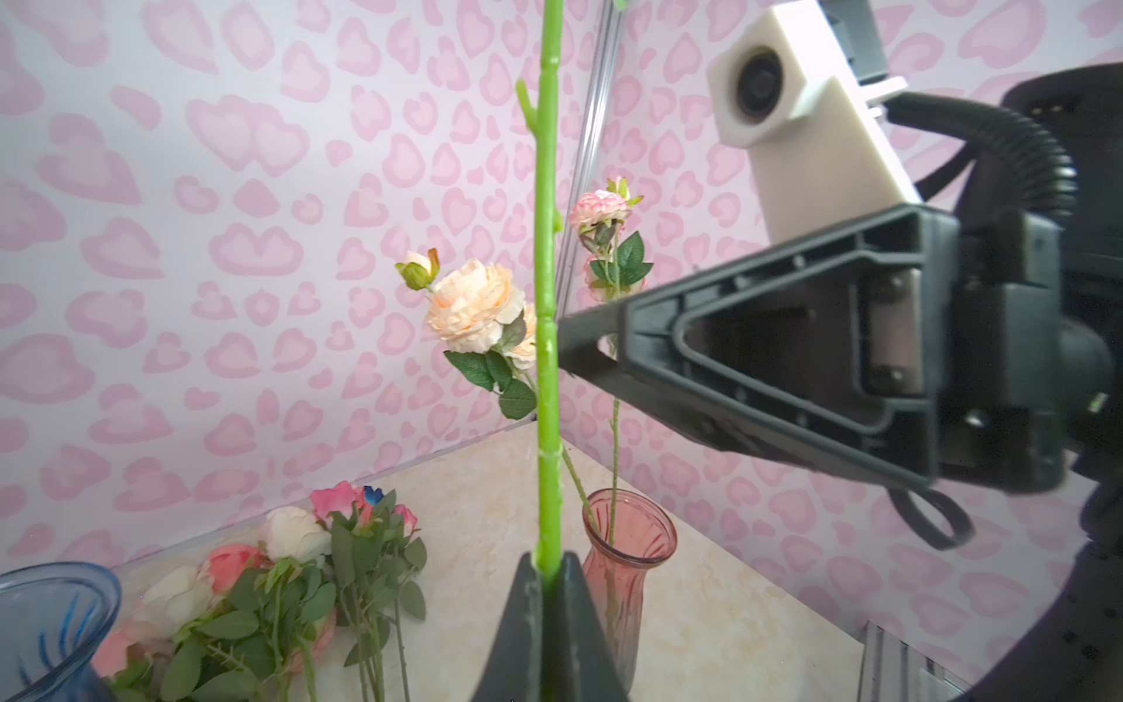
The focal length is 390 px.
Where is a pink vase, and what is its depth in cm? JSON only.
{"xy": [622, 593], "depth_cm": 40.1}
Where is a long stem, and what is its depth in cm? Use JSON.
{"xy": [395, 625], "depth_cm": 48.8}
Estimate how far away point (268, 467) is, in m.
0.61
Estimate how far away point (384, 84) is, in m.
0.57
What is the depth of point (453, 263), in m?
0.74
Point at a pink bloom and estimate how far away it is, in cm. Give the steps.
Pixel: (602, 206)
Opposite edges: (570, 214), (626, 201)
Size in pixels = √((626 - 570)² + (214 - 201)²) = 57 px
Physical size ≈ 6.8 cm
Distance from the camera = focal length · physical size / size in pixels = 390 · 6.8 / 57 = 46.5 cm
